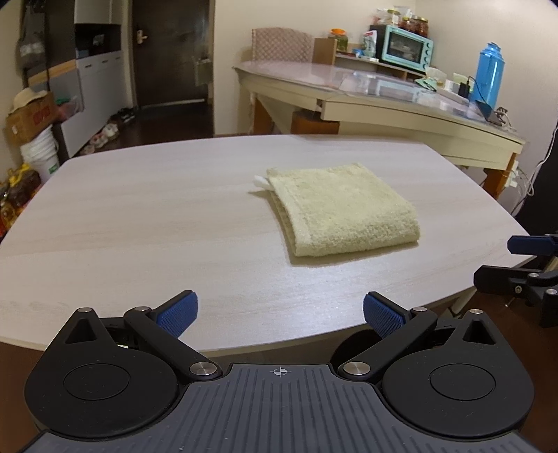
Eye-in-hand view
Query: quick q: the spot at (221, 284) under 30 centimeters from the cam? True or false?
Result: True
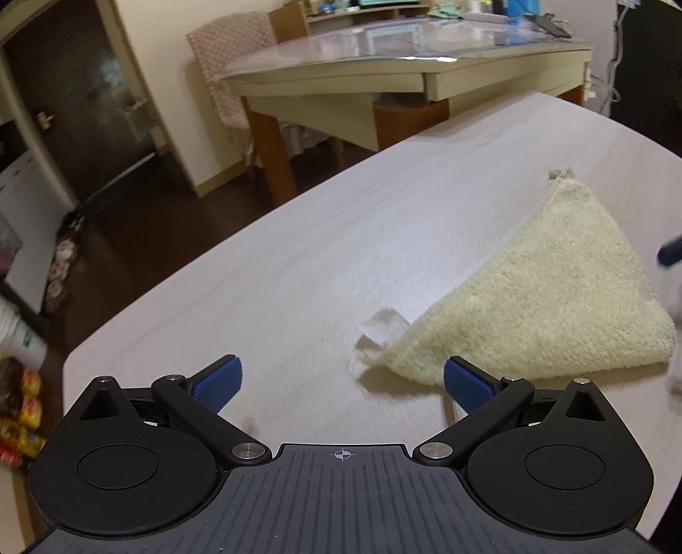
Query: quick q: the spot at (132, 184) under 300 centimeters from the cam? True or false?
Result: True
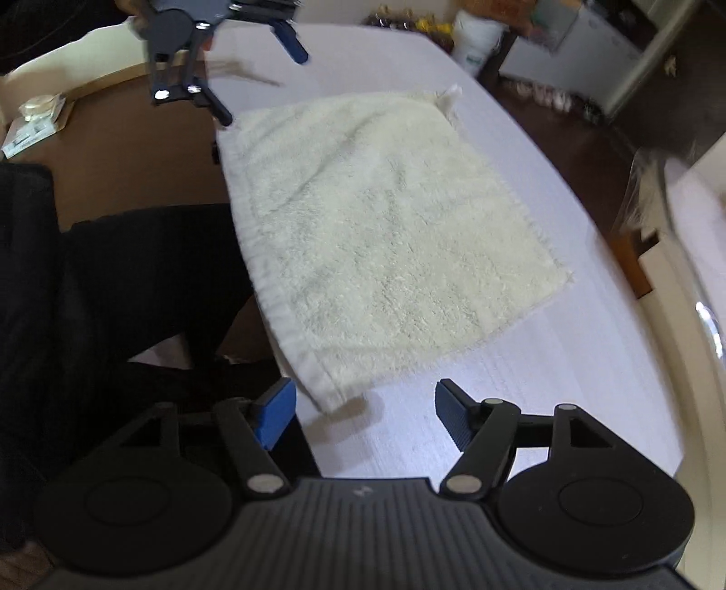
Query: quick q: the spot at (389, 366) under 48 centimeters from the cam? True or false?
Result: True
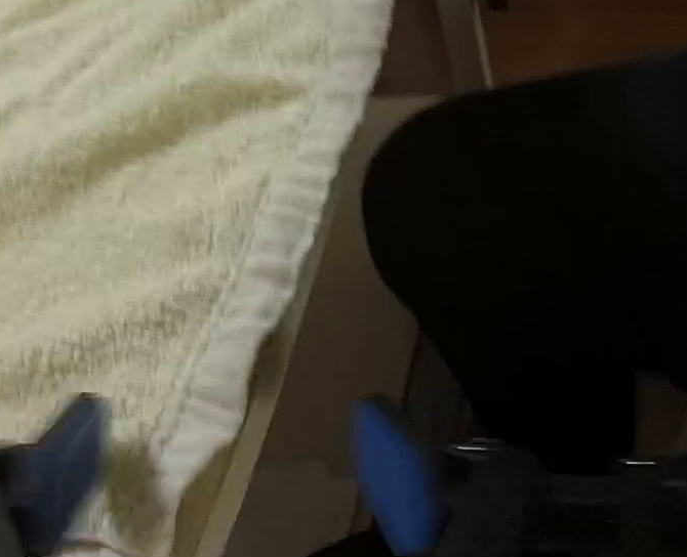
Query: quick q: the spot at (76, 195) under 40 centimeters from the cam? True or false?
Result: True
